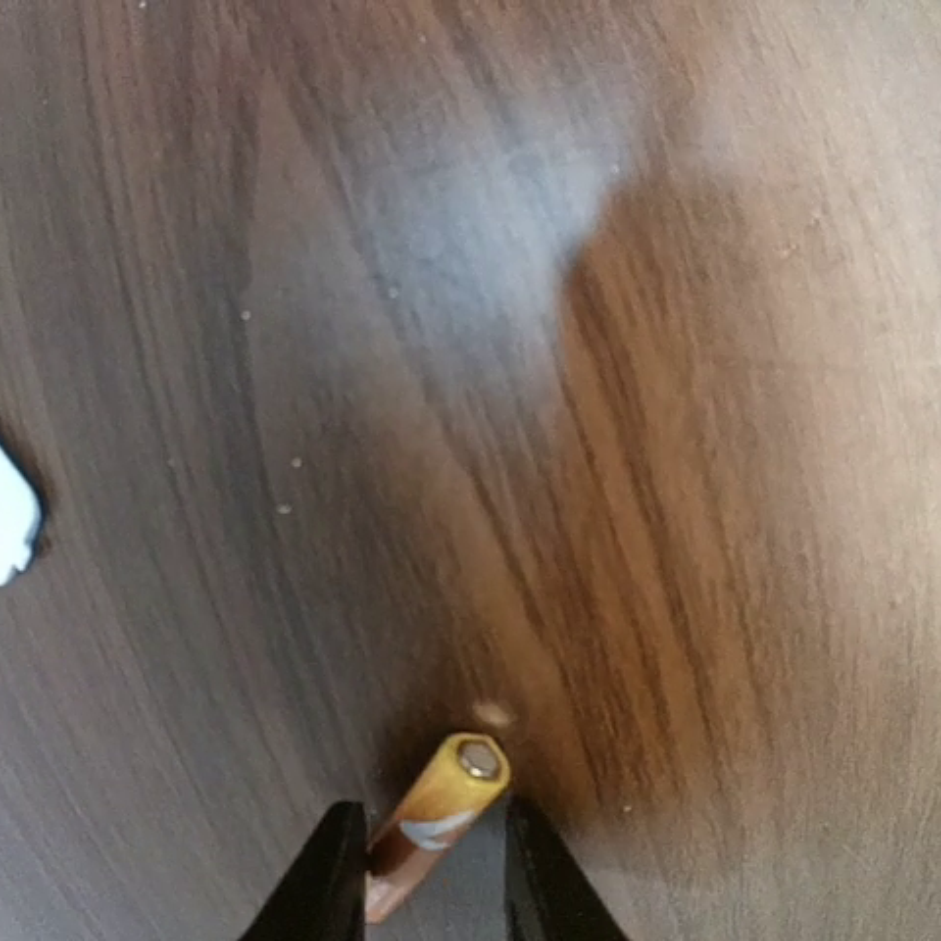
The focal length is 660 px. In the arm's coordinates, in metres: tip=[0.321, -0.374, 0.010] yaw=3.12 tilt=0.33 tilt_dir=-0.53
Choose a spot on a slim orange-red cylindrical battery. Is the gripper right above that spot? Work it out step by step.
Slim orange-red cylindrical battery: pixel (465, 775)
Going straight down, the gripper lands at: (435, 832)
Offset right in the picture ~ 0.005 m
Offset up in the picture ~ 0.014 m
Picture right, in the arm's axes = (cos(yaw), sin(yaw)) = (cos(3.12), sin(3.12)) = (-1.000, 0.022)
Picture up, in the arm's axes = (-sin(yaw), cos(yaw)) = (-0.022, -1.000)
Move = offset right * picture right + offset up * picture up = 0.005 * (-1.000, 0.022) + 0.014 * (-0.022, -1.000) = (-0.005, -0.014) m
Goal = tip + move = (0.321, -0.374) + (-0.005, -0.014) = (0.316, -0.388) m
Distance to move = sqrt((-0.005)**2 + (-0.014)**2) = 0.015 m
Lined up (within 0.02 m)? 0.015 < 0.02, so yes
